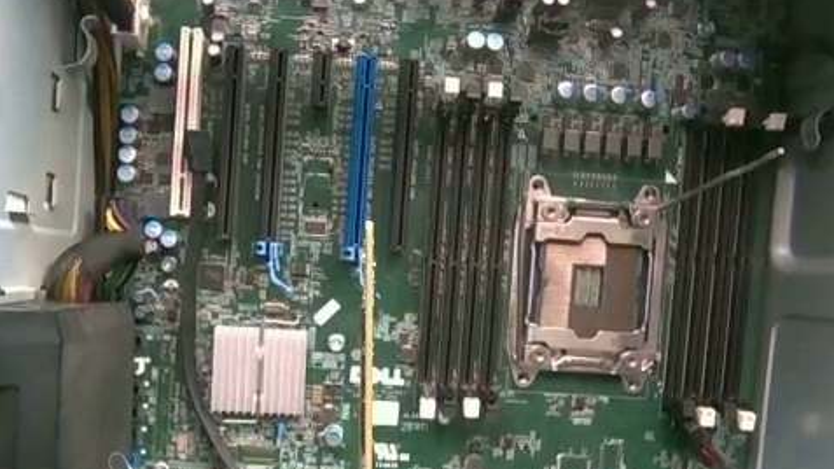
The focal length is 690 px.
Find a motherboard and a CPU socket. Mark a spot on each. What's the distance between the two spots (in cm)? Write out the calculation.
Motherboard: pixel (511, 132), depth ≈ 32.9 cm
CPU socket: pixel (588, 259), depth ≈ 33.4 cm
Difference across the image ≈ 7.2 cm
Depth difference = 33.4 - 32.9 = 0.5 cm
Distance = sqrt(difference across the image^2 + depth difference^2) = sqrt(7.2^2 + 0.5^2) = 7.2 cm
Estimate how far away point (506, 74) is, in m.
0.331
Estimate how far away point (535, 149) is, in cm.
33.3
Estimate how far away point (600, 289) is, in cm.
33.6
